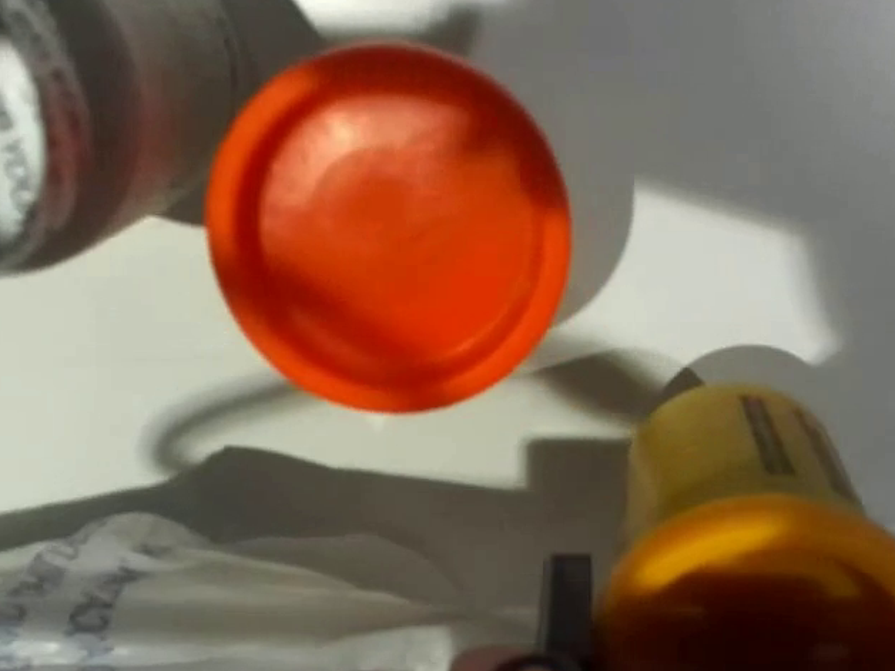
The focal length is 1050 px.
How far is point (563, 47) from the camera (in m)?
0.186
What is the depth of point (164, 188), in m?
0.159
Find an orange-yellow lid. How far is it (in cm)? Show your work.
Pixel: (388, 197)
Edges: (324, 54), (454, 401)
Apparent size = √((454 − 324)² + (401 − 54)²) = 371 px
True size ≈ 5.0 cm
Distance from the camera = focal length × true size / apparent size = 1050 × 5.0 / 371 = 14.2 cm
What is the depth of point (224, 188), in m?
0.144
